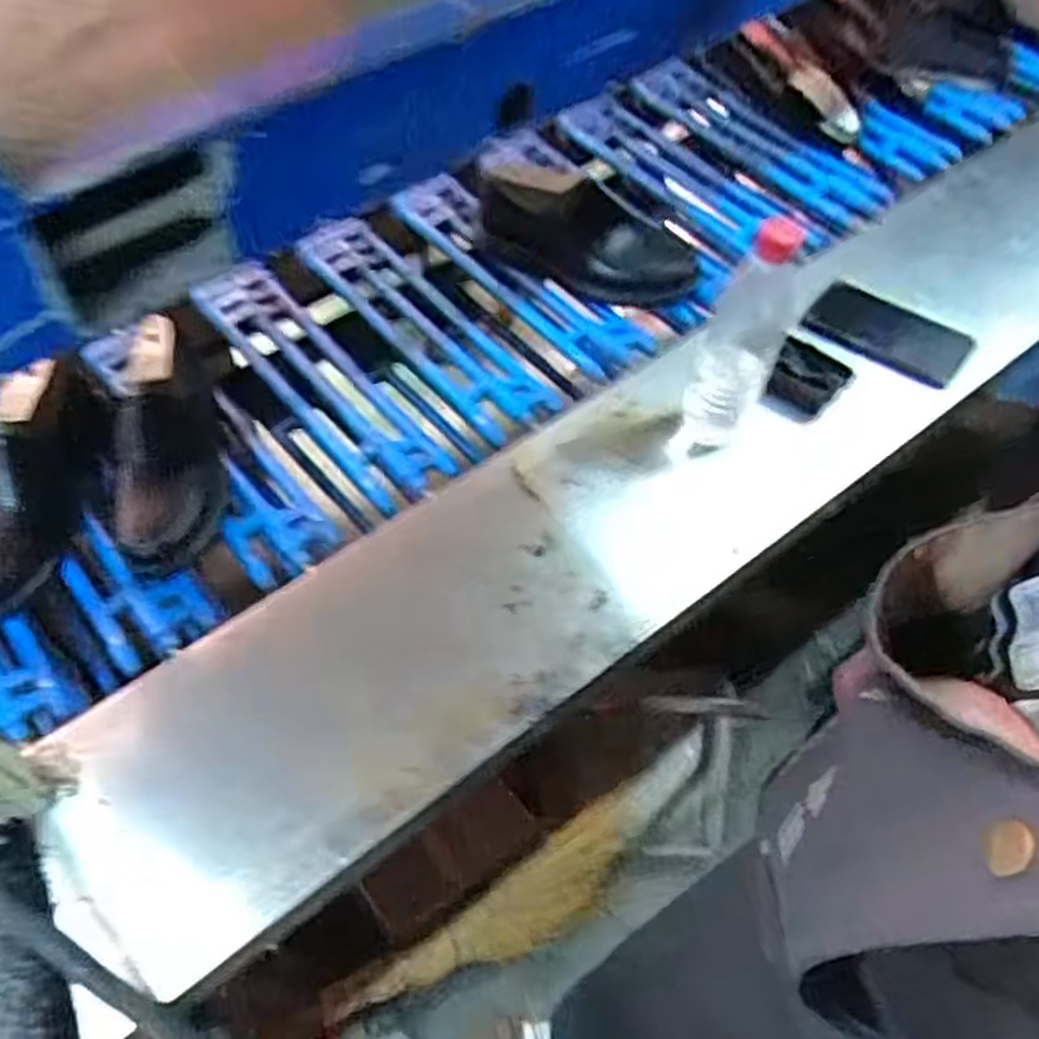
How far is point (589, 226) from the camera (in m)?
0.927
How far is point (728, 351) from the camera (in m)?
0.821
